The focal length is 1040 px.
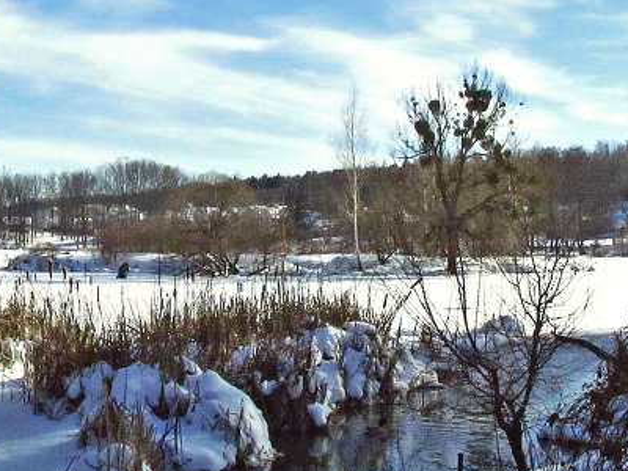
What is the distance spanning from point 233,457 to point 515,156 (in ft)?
79.7

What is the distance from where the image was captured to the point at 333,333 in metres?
13.1

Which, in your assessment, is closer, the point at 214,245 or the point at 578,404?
the point at 578,404

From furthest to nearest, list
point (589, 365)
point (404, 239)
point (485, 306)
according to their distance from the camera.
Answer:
point (485, 306), point (589, 365), point (404, 239)

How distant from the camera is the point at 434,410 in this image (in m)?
12.5

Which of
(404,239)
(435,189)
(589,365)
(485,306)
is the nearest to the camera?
(404,239)

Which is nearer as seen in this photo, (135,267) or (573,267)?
(573,267)

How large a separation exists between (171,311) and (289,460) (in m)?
2.94

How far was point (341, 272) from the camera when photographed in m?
28.3

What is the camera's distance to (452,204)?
1220 inches

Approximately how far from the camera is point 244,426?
32.3ft

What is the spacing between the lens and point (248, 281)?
845 inches

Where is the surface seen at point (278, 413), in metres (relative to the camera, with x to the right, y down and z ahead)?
(-0.41, 1.98, 11.69)

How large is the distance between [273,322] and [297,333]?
1.02 feet

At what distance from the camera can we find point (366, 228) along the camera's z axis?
40.5 m

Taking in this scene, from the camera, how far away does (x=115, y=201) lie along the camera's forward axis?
66115 mm

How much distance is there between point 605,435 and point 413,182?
97.2ft

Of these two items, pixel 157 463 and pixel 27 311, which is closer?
pixel 157 463

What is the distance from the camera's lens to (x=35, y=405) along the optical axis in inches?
381

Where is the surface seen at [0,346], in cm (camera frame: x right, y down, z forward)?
(-371, 132, 1197)

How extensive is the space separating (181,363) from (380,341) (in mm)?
3877

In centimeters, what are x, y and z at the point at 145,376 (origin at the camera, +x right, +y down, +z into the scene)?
(-163, 136, 992)

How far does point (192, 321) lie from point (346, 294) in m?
3.89
